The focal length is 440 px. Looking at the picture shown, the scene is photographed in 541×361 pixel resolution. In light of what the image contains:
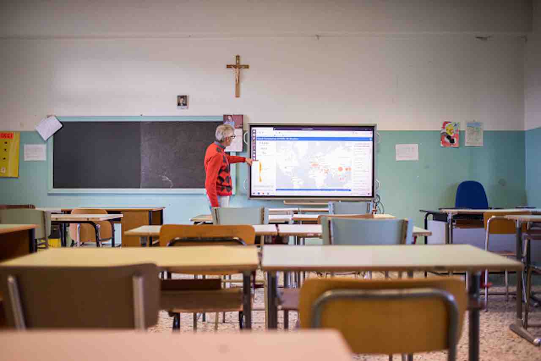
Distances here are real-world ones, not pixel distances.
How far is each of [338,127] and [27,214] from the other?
3.69 metres

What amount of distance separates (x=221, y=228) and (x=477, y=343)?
1200mm

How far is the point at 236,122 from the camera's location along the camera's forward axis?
18.8ft

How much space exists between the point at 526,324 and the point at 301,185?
3.22m

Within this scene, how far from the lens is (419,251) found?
171cm

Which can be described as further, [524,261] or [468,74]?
[468,74]

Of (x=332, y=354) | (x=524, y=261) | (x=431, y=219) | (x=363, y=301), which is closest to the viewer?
(x=332, y=354)

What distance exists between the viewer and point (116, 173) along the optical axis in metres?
5.79

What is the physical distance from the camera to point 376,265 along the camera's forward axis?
4.55 feet

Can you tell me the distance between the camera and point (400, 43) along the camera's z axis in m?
5.82

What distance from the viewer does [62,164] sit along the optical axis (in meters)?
5.81

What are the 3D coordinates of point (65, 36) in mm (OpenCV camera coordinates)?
(-2754, -1928, 5852)

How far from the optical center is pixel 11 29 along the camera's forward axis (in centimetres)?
585

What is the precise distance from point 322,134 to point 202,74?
5.87ft

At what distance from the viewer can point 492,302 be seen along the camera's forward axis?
3701 mm

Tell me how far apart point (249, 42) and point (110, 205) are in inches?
111

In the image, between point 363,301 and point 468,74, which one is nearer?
point 363,301

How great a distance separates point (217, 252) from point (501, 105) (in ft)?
17.9

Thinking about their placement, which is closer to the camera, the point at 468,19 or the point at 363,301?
the point at 363,301

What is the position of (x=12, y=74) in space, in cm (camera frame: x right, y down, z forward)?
(-346, -143, 586)

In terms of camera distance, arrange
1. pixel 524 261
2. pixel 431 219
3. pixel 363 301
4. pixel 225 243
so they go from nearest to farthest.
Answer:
pixel 363 301 → pixel 225 243 → pixel 524 261 → pixel 431 219

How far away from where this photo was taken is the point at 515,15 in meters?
5.76

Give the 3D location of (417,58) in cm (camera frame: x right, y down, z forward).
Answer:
(197, -163, 582)
